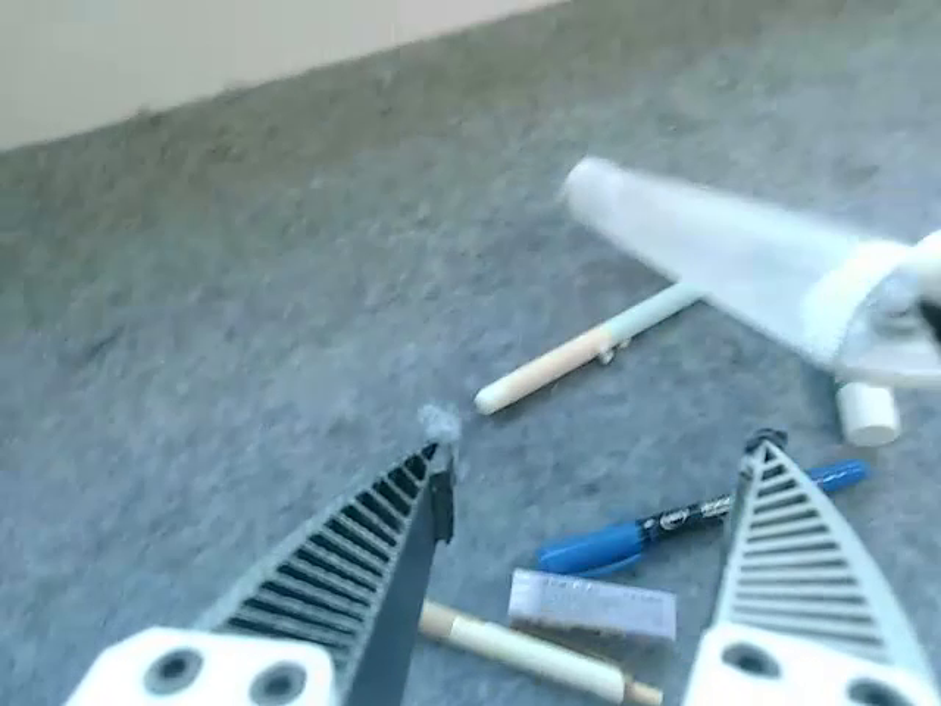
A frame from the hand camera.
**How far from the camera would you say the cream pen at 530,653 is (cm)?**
23.9 cm

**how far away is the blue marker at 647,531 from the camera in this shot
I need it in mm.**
263 mm

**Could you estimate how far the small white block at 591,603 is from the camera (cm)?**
24.2 cm

